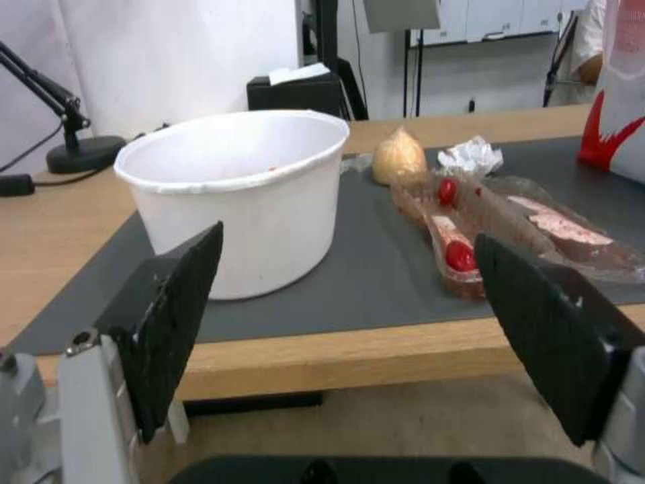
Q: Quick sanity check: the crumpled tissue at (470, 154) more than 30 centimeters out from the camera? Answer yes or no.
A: yes
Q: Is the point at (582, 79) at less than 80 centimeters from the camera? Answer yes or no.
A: no
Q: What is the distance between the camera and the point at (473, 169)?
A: 47.8 centimeters
